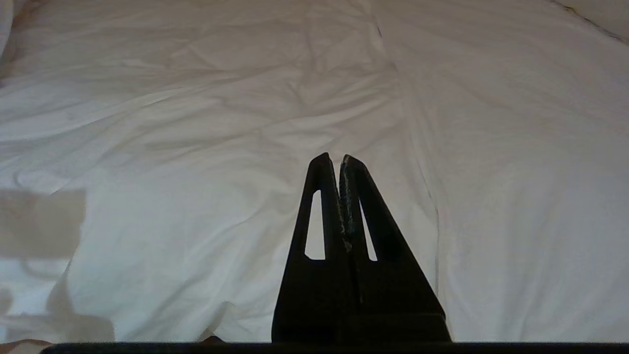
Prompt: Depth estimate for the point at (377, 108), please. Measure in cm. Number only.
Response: 48.5

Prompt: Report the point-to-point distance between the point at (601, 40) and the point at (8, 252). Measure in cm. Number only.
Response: 85.2

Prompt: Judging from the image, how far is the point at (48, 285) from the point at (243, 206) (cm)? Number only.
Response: 21.8

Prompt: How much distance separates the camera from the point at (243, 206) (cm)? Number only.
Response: 37.7

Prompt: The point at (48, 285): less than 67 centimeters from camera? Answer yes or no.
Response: yes

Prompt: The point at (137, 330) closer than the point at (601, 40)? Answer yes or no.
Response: yes

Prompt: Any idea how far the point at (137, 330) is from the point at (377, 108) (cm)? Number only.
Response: 43.1

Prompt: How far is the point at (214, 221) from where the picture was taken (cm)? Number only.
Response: 37.0

